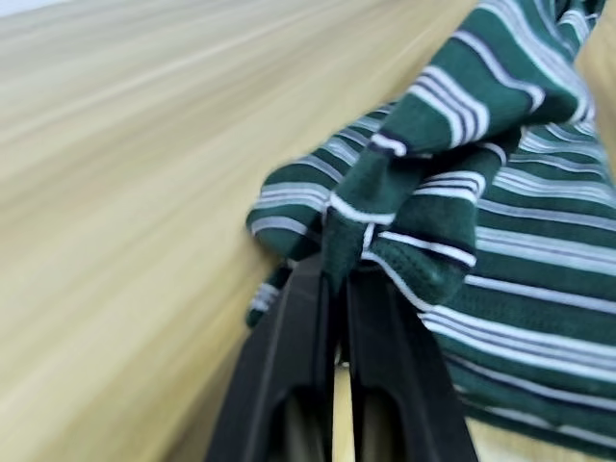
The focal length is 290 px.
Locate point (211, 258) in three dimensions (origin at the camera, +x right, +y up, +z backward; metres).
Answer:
(-0.042, -0.005, -0.117)

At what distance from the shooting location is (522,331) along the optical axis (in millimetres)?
93

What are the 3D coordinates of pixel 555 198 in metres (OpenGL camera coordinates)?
(0.110, 0.022, -0.133)

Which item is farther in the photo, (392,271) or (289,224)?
(289,224)

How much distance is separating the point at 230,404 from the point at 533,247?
11.8 cm

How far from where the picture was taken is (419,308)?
0.263ft

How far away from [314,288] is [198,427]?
0.06 meters

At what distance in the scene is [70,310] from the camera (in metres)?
0.10

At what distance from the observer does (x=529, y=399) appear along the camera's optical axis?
8.9 cm

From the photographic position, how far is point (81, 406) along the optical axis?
0.283 ft

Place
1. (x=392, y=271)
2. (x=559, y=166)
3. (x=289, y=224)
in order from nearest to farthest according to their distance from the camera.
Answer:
(x=392, y=271)
(x=289, y=224)
(x=559, y=166)

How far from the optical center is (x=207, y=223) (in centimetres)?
12.6

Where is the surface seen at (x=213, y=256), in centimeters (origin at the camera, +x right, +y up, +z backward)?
(-4.1, -0.4, -11.7)

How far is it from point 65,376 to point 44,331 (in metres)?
0.02

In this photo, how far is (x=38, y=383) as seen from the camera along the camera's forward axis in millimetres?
88

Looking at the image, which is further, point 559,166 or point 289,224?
point 559,166

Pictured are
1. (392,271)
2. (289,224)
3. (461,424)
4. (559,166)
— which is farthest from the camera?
(559,166)

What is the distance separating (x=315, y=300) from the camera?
66mm

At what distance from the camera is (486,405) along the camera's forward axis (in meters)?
0.09

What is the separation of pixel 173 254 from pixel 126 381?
0.152 ft

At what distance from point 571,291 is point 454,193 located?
57mm
